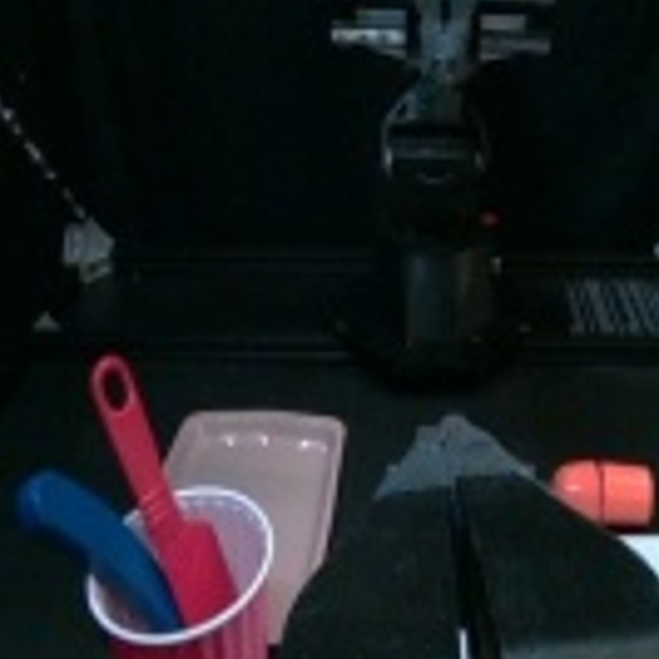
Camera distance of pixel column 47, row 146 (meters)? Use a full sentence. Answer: The distance from the camera to pixel column 47, row 146 is 0.91 meters.
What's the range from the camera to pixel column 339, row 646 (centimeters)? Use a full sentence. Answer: The range from the camera to pixel column 339, row 646 is 8 centimeters.
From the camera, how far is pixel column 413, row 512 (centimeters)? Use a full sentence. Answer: In this image, the depth of pixel column 413, row 512 is roughly 11 centimeters.
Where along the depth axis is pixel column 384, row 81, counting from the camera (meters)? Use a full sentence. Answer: The estimated depth of pixel column 384, row 81 from the camera is 0.89 meters.
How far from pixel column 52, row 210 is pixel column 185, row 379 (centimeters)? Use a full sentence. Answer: The Euclidean distance from pixel column 185, row 379 to pixel column 52, row 210 measures 26 centimeters.
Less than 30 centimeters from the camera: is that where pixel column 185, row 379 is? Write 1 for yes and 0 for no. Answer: 0
